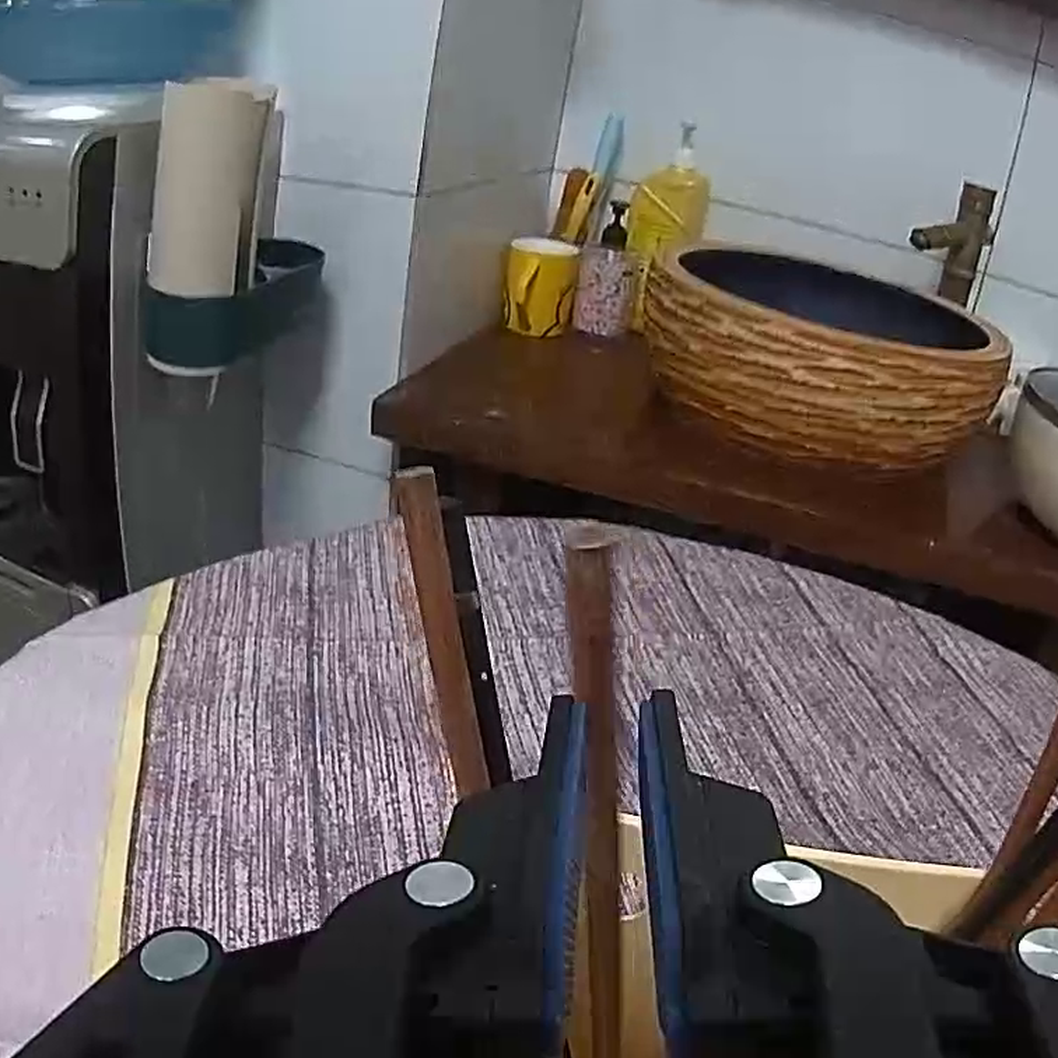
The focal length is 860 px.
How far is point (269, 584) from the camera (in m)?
0.48
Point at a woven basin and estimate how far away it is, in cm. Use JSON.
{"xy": [816, 360], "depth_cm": 69.1}
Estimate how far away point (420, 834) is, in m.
0.35
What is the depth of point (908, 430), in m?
0.72
